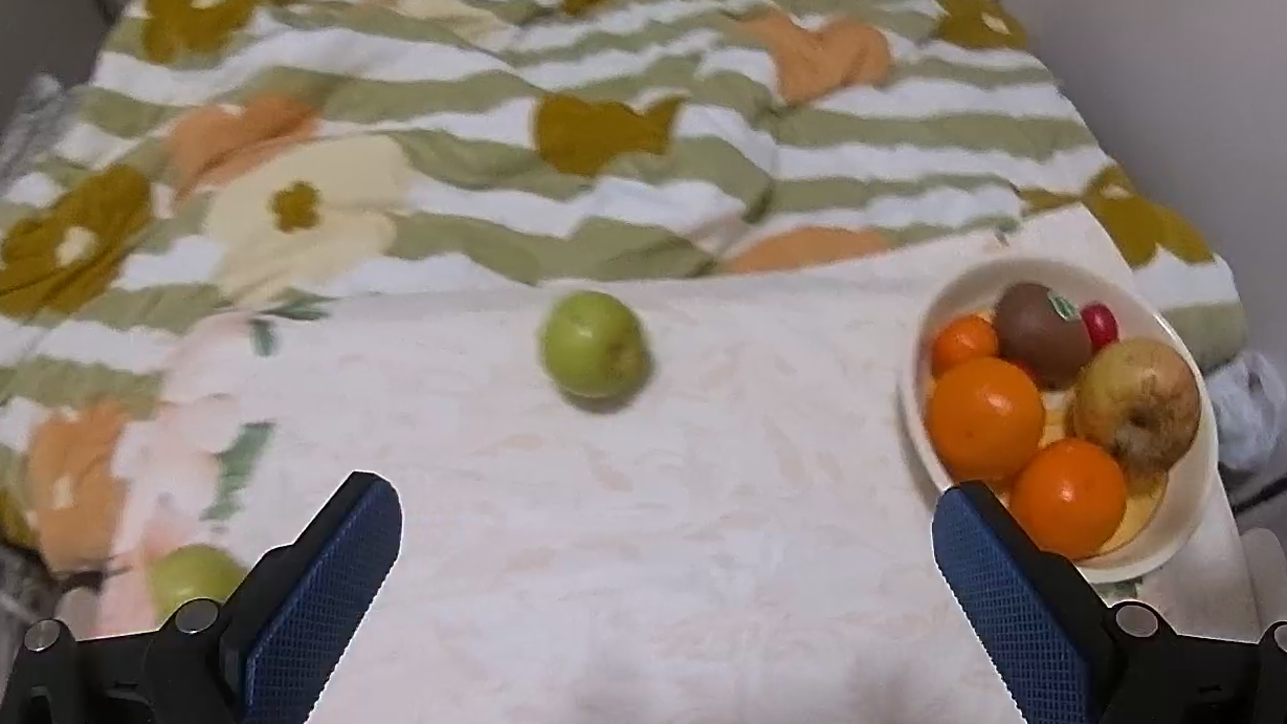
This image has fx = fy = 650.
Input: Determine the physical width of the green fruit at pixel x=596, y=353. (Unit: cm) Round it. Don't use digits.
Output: five centimetres
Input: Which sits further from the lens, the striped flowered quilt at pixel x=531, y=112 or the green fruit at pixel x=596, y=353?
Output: the striped flowered quilt
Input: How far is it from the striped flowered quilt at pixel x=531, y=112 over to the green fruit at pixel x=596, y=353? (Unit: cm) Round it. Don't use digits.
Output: fifty centimetres
